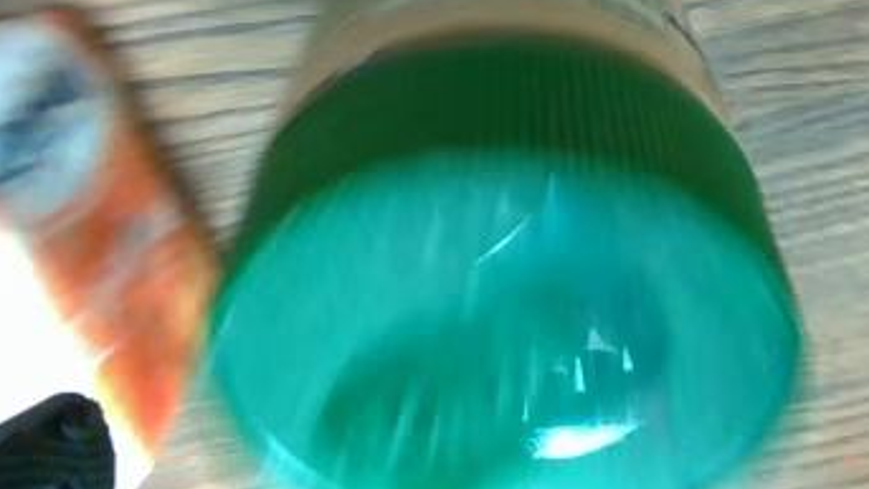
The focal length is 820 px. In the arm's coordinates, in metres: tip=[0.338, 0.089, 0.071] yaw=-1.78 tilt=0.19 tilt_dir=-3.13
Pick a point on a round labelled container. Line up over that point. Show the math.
Round labelled container: pixel (505, 368)
Spot straight below the gripper: (511, 440)
Offset right in the picture ≈ 0.000 m
Offset up in the picture ≈ 0.014 m
Picture right, in the arm's axes = (cos(yaw), sin(yaw)) = (cos(-1.78), sin(-1.78)) = (-0.208, -0.978)
Picture up, in the arm's axes = (-sin(yaw), cos(yaw)) = (0.978, -0.208)
Move = offset right × picture right + offset up × picture up = 0.000 × (-0.208, -0.978) + 0.014 × (0.978, -0.208) = (0.014, -0.003) m
New position = tip + move = (0.338, 0.089) + (0.014, -0.003) = (0.352, 0.086) m
Length of the move = √(0.014² + (-0.003)²) = 0.014 m
Lined up before the move (within 0.02 m)? 0.014 < 0.02, so yes
